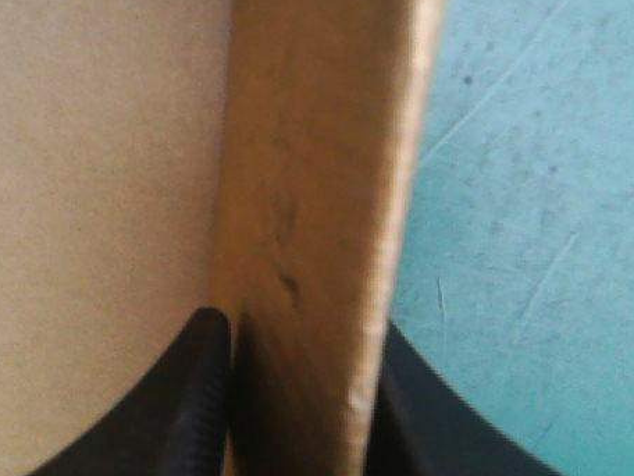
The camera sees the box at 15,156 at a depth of 166 mm.
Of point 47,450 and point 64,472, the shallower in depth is point 64,472.
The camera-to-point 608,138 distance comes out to 172 mm.
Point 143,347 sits 181 mm from the camera.
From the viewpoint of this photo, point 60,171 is 168 mm away.
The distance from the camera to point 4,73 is 160 mm.
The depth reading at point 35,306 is 177 mm.
